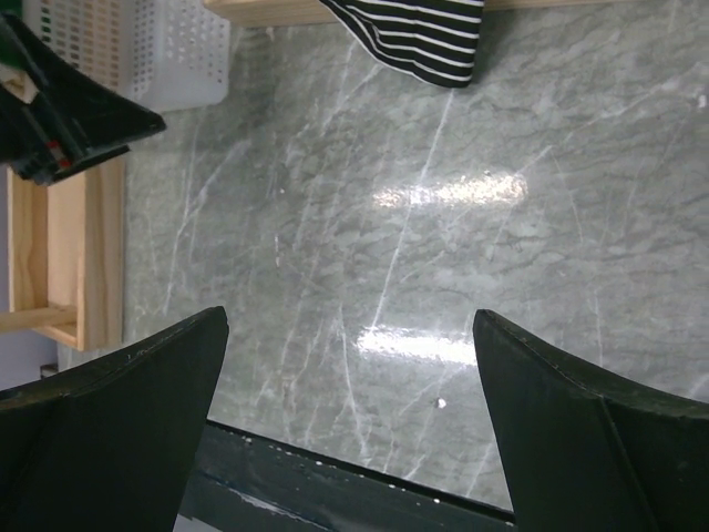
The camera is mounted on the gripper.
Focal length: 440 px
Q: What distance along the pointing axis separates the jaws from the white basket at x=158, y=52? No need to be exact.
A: About 28 centimeters.
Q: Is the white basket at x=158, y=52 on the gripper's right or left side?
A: Pretty sure it's left.
